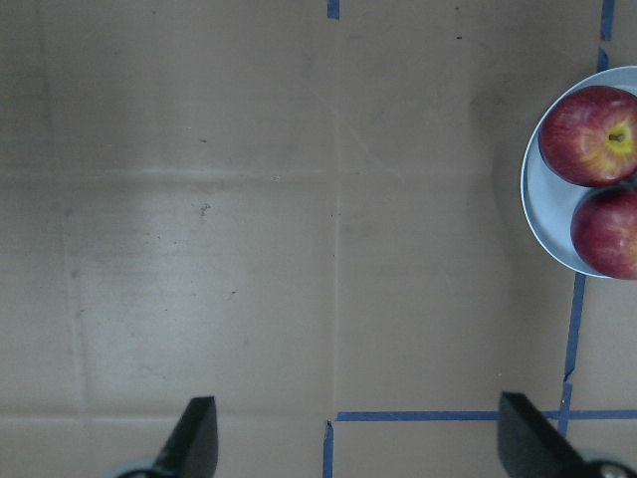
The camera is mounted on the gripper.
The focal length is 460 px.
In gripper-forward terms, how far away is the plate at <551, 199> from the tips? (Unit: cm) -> 26.1 centimetres more.
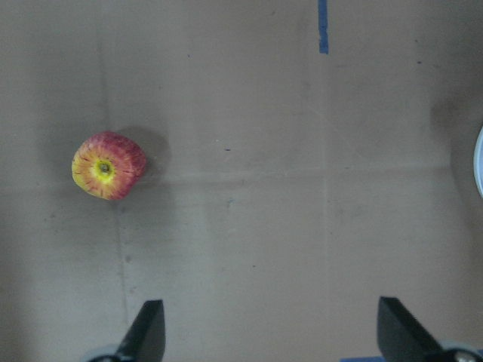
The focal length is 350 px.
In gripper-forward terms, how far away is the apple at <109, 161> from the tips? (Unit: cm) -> 18.3 centimetres more.
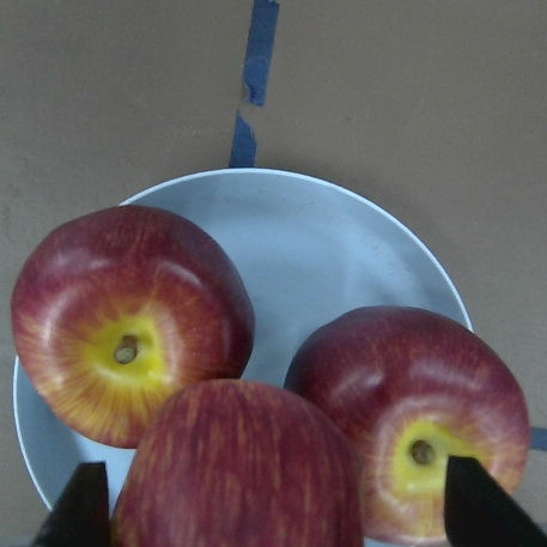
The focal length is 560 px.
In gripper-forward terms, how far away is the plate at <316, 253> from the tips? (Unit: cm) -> 6.5 centimetres more.
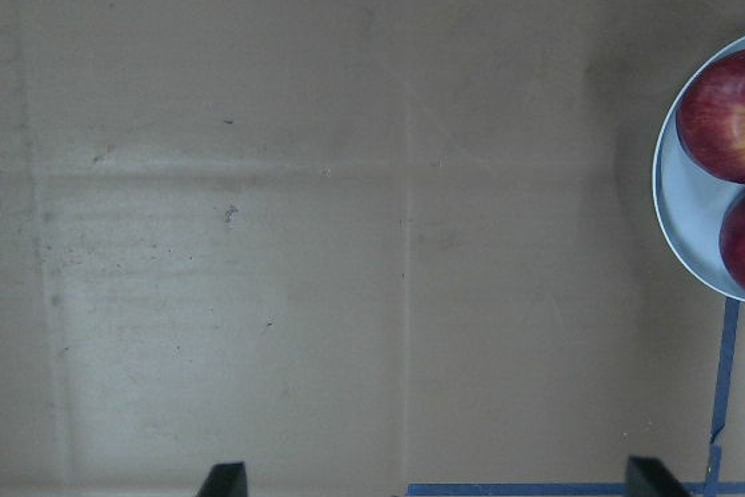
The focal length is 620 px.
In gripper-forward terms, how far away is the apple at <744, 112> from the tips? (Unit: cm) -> 19.8 centimetres more.
